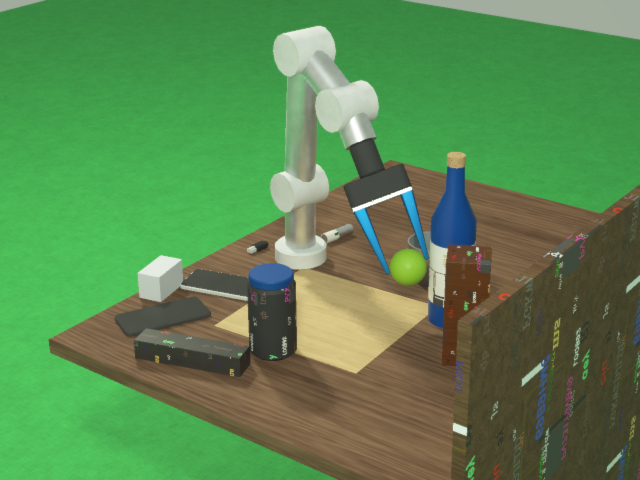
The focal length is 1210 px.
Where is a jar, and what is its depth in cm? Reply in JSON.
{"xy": [272, 311], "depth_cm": 191.8}
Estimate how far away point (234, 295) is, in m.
2.157
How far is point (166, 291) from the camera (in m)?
2.163
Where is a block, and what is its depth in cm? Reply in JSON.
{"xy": [160, 278], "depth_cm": 213.5}
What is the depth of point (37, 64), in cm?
605.9
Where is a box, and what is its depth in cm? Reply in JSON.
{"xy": [463, 290], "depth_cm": 188.4}
